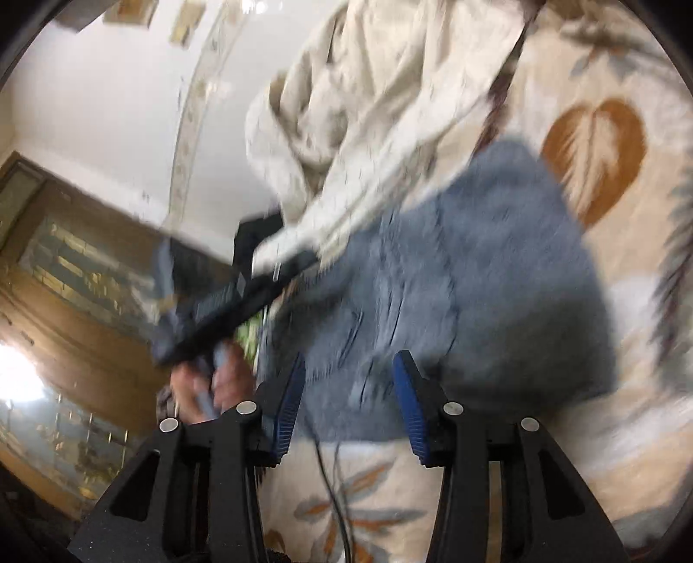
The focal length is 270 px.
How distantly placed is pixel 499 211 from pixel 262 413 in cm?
17.0

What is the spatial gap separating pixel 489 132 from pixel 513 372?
24.0 cm

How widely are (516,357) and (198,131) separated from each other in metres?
1.09

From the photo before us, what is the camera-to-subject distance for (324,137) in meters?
0.44

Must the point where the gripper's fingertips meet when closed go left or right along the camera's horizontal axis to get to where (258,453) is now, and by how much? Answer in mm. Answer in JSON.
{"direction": "left", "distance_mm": 27}

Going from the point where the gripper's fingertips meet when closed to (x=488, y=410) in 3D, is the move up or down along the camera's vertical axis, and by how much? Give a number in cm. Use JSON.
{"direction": "down", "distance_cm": 3.0}

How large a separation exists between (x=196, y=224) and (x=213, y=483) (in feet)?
4.67

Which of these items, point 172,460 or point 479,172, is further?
point 479,172

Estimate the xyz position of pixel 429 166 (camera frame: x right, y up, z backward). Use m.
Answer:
(0.102, 0.147, -0.285)

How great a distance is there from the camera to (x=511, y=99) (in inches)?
7.39

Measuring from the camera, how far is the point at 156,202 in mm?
1080

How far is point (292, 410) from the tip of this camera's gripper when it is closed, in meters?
0.04

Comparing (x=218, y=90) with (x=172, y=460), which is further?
(x=218, y=90)

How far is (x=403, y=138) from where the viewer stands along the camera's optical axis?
31.0 centimetres

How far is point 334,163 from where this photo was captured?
17.78 inches

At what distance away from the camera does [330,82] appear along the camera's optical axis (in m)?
0.36

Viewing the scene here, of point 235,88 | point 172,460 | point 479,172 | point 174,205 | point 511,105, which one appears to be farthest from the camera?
point 174,205

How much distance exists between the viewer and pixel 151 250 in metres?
1.06

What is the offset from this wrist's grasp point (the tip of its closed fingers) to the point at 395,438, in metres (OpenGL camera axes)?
(0.033, -0.068, -0.029)

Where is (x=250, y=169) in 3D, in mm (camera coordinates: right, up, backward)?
(-363, 454, -898)

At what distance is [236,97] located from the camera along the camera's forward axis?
2.072 ft

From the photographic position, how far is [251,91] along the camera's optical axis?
0.61 m

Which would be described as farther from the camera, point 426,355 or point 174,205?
point 174,205

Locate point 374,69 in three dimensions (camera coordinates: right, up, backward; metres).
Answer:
(0.049, 0.367, -0.330)

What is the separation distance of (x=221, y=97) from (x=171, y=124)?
0.924ft

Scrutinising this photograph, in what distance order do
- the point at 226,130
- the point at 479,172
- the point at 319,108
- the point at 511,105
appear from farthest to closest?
the point at 226,130, the point at 319,108, the point at 511,105, the point at 479,172

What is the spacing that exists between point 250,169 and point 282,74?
54.6cm
